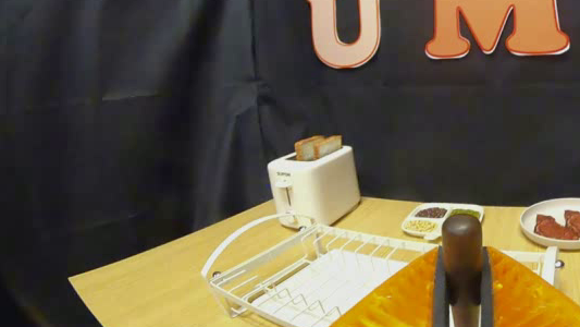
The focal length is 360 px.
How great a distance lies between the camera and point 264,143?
1.217 meters

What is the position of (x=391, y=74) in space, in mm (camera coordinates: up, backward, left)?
(255, -841, -248)

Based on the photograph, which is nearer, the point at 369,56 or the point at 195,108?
the point at 369,56

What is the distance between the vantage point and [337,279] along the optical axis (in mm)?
508

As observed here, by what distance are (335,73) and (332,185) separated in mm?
404

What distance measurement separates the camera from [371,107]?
2.975ft

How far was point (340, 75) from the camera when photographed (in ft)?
3.124

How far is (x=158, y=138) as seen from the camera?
1015 mm

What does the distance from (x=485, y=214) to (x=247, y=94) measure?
83.2 cm

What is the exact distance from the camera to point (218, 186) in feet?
3.720

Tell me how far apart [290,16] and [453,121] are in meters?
0.630

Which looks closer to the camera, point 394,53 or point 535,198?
point 535,198

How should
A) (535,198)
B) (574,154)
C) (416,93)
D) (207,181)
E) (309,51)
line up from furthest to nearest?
(207,181) > (309,51) > (416,93) > (535,198) > (574,154)

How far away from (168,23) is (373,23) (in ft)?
2.057

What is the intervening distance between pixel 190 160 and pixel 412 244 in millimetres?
783

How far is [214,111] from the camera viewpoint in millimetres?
1112

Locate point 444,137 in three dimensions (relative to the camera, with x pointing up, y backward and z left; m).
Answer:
(0.067, -0.786, -0.364)

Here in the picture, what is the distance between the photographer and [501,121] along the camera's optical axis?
26.67 inches

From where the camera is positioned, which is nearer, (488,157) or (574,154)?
(574,154)

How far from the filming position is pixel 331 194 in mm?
732

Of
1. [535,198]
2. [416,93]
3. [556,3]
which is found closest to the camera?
[556,3]

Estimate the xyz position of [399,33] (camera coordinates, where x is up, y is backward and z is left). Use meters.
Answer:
(0.367, -0.794, -0.255)

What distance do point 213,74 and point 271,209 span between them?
51.6 cm
